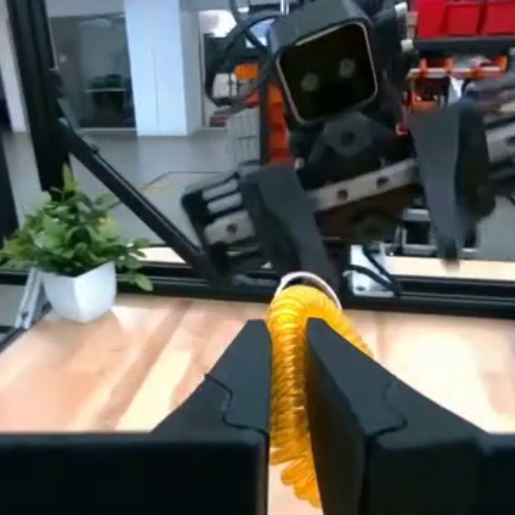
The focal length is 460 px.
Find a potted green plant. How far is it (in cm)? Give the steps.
Position in the image: (66, 243)
Opposite edges: (31, 213), (115, 291)
Span in pixels = √((115 − 31)² + (291 − 213)²) = 115 px
Actual span ≈ 13.8 cm
Distance = focal length × actual span ÷ span in pixels = 460 × 13.8 ÷ 115 = 55.2 cm
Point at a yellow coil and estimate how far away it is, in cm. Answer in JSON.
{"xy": [291, 427], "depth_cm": 9.0}
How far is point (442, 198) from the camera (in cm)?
18.4
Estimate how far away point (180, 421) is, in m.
0.061
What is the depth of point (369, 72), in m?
0.224
